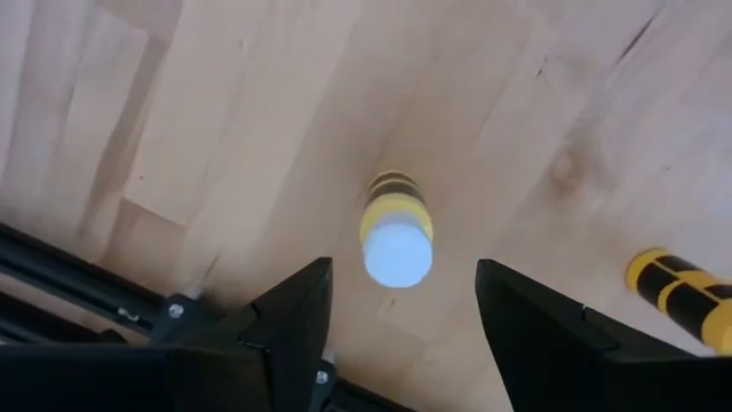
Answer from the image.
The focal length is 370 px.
approach-axis distance from the fingertips to the white cap at [398, 234] - 35 millimeters.
vertical TCP jog to the black frame rail at [69, 285] in wrist frame - Down by 79 millimeters.
lateral correction for the black frame rail at [69, 285] - Left.
fingertip plane to the black frame rail at [69, 285] - 120 millimeters.
